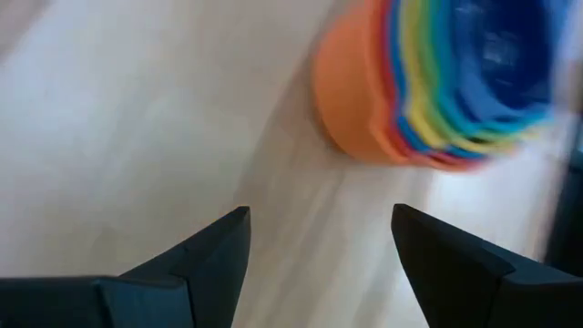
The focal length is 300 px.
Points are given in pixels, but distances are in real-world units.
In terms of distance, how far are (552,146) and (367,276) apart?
0.269 metres

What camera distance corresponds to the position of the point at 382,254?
0.602ft

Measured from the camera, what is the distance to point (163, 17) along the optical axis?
119 millimetres

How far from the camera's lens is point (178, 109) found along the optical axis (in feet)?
0.402

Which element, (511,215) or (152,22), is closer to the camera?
(152,22)

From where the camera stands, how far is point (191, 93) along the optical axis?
4.94 inches

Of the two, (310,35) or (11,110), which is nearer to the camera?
(11,110)

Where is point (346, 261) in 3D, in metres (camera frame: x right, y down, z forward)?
(0.030, 0.054, 0.169)

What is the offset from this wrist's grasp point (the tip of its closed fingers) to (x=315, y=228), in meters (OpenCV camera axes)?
(0.001, 0.014, 0.049)

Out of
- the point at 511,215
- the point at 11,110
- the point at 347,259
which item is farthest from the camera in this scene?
the point at 511,215

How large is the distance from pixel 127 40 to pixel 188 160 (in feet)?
0.169

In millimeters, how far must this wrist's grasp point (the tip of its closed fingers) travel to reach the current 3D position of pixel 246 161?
48

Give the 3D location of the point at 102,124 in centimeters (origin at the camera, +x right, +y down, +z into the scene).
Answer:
(-7.2, -1.6, 10.9)

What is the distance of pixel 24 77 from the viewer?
0.098 metres

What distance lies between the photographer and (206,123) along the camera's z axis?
0.129 meters

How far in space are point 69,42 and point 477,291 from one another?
0.478 feet

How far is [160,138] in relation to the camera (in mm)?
120

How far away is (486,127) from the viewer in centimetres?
10.8

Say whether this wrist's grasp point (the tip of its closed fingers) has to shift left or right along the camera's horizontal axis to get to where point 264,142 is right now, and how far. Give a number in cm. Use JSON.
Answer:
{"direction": "left", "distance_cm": 2.4}

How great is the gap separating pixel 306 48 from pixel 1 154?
13.1cm

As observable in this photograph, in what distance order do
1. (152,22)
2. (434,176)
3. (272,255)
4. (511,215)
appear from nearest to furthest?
(152,22) → (272,255) → (434,176) → (511,215)

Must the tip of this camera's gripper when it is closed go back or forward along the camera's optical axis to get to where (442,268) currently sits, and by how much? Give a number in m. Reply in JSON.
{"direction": "back", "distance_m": 0.033}

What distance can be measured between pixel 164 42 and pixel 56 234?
83mm

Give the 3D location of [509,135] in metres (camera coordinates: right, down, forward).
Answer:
(0.084, -0.012, 0.114)

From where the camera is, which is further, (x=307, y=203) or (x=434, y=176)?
(x=434, y=176)

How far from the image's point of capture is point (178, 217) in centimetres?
12.3

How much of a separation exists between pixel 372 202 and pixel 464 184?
0.099 meters
